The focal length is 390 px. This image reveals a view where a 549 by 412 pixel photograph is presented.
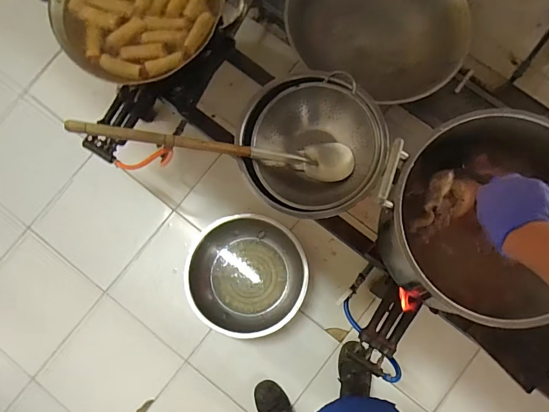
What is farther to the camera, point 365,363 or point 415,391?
point 415,391

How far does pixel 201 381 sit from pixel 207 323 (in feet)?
0.672

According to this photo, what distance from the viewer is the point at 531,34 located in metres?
1.446

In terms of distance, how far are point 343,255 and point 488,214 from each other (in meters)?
0.827

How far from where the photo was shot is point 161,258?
1.440 m

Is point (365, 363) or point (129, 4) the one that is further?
point (129, 4)

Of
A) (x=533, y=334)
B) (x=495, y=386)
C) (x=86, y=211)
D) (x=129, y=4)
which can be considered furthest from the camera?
(x=86, y=211)

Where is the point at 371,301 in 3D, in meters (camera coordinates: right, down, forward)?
(0.335, 0.332, 1.309)

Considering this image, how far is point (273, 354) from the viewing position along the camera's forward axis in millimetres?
1306

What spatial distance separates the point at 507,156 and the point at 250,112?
64.3 cm

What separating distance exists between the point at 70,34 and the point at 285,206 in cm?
69.9

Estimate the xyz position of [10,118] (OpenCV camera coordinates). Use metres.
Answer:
(-0.996, -0.323, 1.565)

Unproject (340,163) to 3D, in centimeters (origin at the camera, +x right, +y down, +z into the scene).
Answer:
(18.9, -11.8, 112.9)

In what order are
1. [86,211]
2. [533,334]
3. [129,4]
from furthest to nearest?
[86,211]
[129,4]
[533,334]

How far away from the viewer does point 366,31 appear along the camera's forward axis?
1.432 m

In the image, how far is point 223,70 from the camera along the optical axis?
1.529 m

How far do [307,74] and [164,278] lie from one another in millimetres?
851

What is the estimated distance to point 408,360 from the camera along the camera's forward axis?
4.124 feet

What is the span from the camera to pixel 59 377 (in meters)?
1.351

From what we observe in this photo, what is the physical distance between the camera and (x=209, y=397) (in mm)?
1281

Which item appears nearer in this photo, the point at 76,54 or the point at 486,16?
the point at 76,54

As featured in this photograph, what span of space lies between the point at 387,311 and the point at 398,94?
852 millimetres

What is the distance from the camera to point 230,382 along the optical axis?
1287mm
